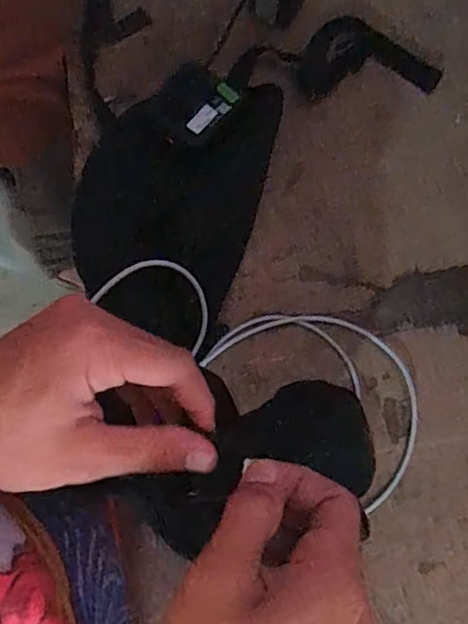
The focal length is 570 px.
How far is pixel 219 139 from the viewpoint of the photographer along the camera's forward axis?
552mm

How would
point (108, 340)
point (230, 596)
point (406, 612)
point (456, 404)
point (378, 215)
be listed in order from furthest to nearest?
point (378, 215)
point (456, 404)
point (406, 612)
point (108, 340)
point (230, 596)

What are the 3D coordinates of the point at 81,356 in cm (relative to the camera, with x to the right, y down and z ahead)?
(-6.6, 1.9, 24.8)

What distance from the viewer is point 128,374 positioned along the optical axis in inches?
10.15

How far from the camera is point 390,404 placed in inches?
19.80

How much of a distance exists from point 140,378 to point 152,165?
1.132ft

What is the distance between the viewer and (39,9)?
1.738 ft

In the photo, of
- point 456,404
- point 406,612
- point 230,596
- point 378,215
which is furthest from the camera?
point 378,215

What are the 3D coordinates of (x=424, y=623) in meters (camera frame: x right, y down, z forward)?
(0.148, 0.242, 0.456)

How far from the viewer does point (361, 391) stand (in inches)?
19.89

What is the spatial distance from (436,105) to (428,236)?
0.155 metres

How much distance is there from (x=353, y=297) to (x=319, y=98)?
0.735ft

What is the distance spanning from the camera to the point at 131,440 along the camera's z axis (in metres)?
0.260

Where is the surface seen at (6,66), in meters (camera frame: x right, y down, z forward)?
(-0.224, -0.241, 0.548)

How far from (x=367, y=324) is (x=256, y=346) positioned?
10.5 cm

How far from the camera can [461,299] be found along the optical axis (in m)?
0.533

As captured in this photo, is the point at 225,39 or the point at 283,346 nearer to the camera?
the point at 283,346

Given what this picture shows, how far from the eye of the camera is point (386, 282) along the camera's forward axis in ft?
1.757

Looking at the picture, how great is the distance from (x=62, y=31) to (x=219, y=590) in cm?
55.3

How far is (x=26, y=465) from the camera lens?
244mm

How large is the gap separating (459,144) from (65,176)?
0.455 meters

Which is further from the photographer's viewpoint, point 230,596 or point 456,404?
point 456,404

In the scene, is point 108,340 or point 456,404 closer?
point 108,340
